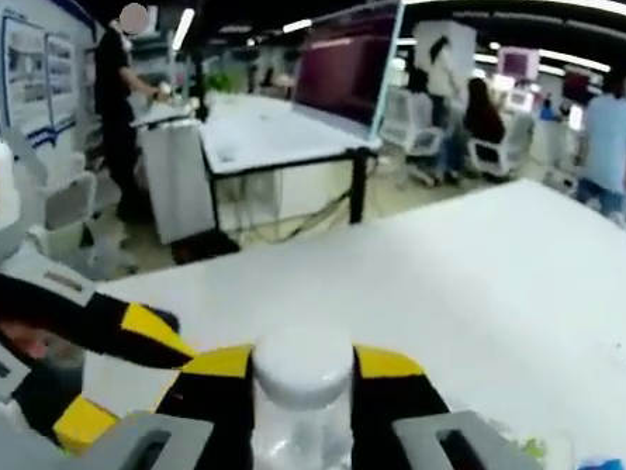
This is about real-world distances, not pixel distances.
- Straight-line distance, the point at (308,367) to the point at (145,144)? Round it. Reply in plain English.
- That's roughly 1.7 meters.
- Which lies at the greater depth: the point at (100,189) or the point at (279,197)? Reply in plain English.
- Probably the point at (279,197).
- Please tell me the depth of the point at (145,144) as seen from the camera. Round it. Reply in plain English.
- 1.4 meters.
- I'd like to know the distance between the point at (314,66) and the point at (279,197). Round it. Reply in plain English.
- Approximately 1.4 meters.
